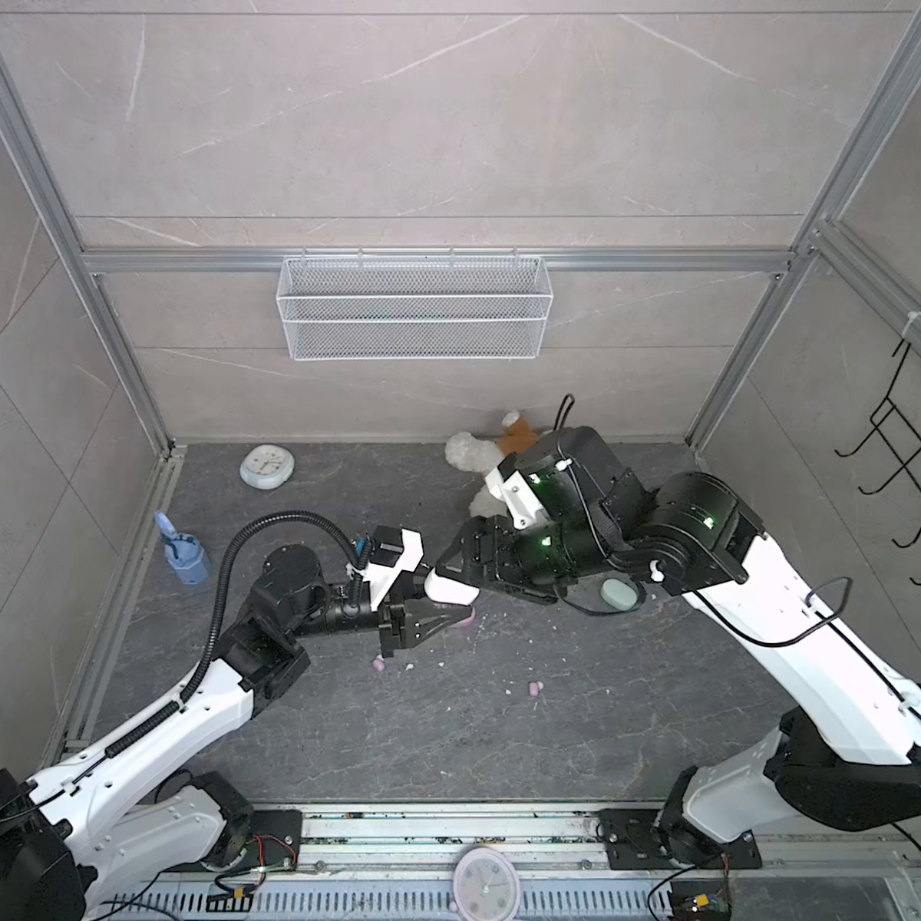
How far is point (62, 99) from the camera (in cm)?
76.9
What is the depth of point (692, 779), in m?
0.67
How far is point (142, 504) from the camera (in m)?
1.19
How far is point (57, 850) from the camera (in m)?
0.39
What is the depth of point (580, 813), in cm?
78.4
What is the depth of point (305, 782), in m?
0.80
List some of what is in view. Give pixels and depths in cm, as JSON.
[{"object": "white wire mesh basket", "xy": [326, 318], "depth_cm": 95.6}]
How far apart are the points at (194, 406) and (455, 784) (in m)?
0.89
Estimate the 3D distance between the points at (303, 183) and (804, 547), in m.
1.03
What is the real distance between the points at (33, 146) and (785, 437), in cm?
129.4
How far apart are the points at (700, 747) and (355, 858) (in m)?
0.52
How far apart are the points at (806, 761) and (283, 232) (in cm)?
94.8
